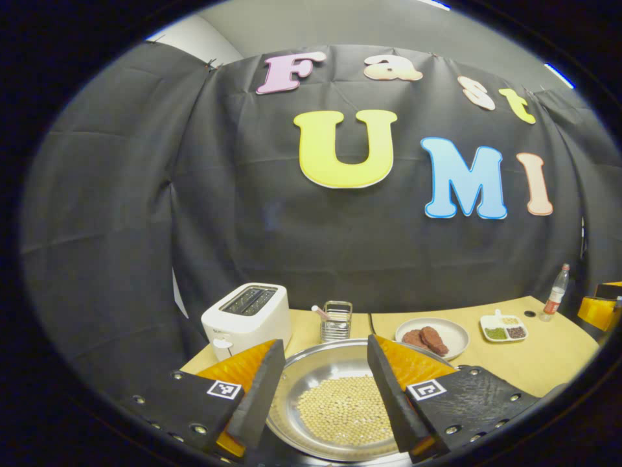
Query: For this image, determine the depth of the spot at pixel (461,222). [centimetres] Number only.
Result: 59.3
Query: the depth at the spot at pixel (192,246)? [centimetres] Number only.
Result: 74.6
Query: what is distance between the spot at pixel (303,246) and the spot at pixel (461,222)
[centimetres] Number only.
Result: 57.4
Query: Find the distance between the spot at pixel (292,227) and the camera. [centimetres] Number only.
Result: 69.1
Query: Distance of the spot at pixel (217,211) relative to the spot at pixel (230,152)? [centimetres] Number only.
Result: 26.8
